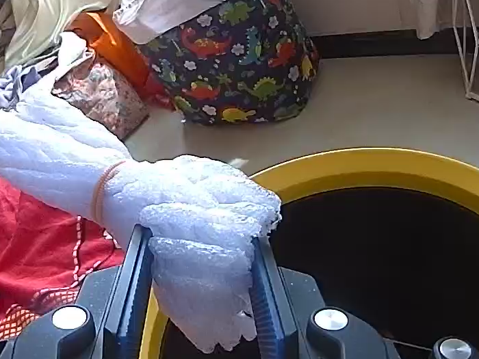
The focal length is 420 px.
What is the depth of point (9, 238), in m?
0.411
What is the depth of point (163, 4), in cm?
112.8
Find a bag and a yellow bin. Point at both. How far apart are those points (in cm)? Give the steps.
Bag: pixel (242, 61), depth ~ 119.8 cm
Yellow bin: pixel (398, 212), depth ~ 26.9 cm
Gap across the image ~ 26.8 cm
Depth gap = 119.8 - 26.9 = 92.9 cm
Straight-line distance = sqrt(gap across the image**2 + depth gap**2) = sqrt(26.8**2 + 92.9**2) = 96.7 cm
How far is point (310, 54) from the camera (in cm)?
136.4
